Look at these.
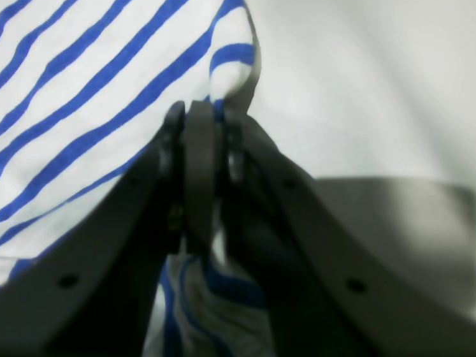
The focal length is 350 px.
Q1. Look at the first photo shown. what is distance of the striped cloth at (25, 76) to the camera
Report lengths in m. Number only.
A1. 0.14

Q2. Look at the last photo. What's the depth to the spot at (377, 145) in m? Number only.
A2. 0.11

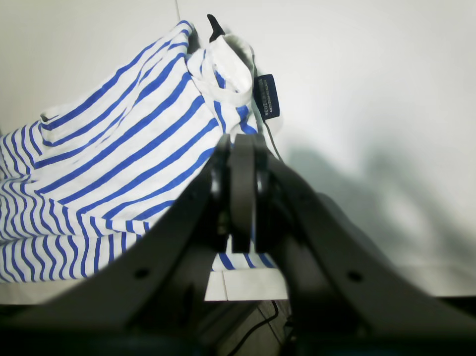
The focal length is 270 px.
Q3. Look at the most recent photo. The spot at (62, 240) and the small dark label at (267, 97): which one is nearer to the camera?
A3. small dark label at (267, 97)

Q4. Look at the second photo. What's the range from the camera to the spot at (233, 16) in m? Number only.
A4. 0.21

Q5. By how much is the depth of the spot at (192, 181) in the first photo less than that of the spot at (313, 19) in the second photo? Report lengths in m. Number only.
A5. 0.10

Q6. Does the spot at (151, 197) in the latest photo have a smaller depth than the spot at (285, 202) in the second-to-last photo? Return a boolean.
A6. False

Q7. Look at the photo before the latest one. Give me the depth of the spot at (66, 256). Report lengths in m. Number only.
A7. 0.06

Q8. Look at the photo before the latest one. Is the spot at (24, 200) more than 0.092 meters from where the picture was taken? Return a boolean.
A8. True

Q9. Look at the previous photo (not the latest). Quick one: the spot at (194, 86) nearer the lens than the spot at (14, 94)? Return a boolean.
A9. True

